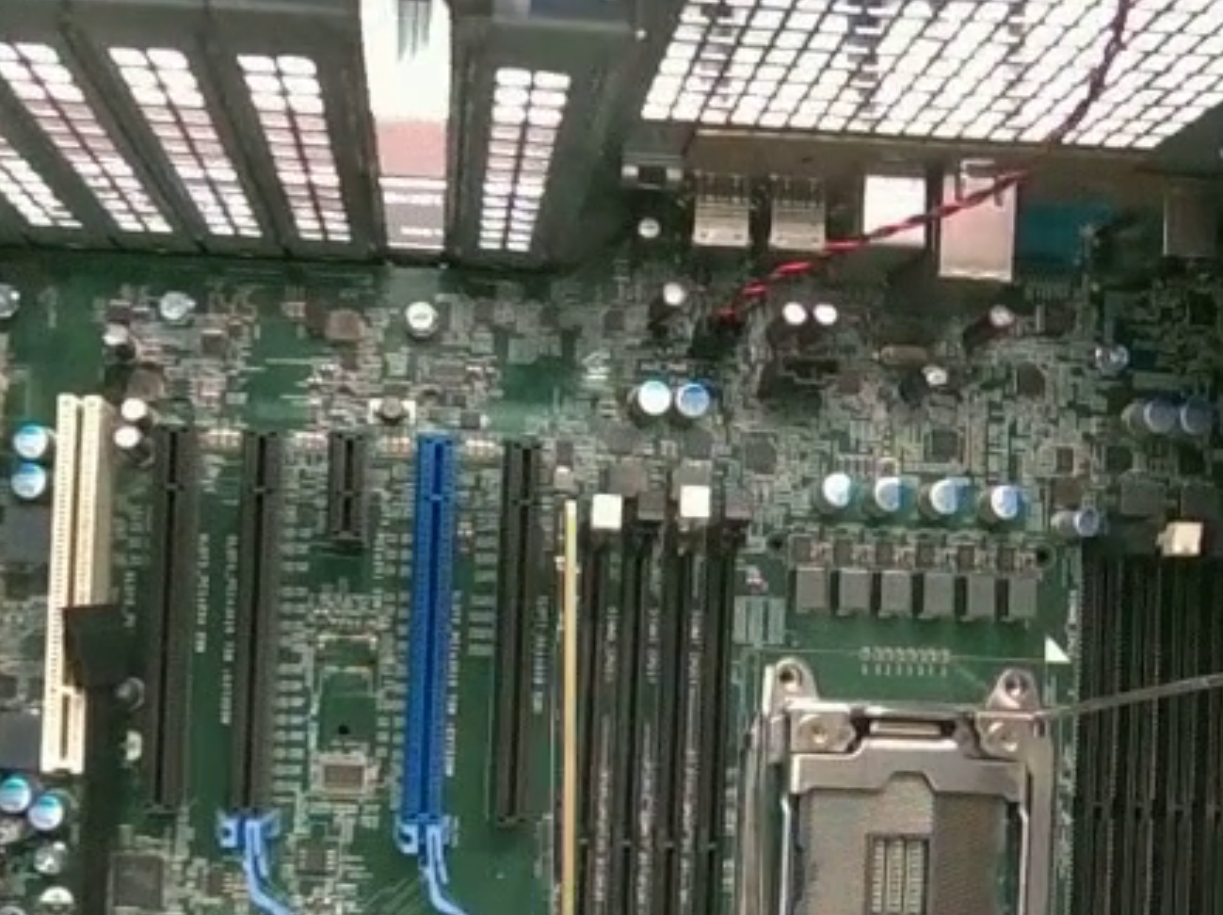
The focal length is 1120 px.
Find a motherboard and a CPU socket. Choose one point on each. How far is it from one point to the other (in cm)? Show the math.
Motherboard: at (840, 529), depth ~ 27.1 cm
CPU socket: at (896, 874), depth ~ 26.9 cm
Offset across the image ~ 8.5 cm
Depth offset = 27.1 - 26.9 = 0.2 cm
Distance = sqrt(offset across the image**2 + depth offset**2) = sqrt(8.5**2 + 0.2**2) = 8.5 cm
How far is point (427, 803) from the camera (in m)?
0.258
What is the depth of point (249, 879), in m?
0.249
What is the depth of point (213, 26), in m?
0.165
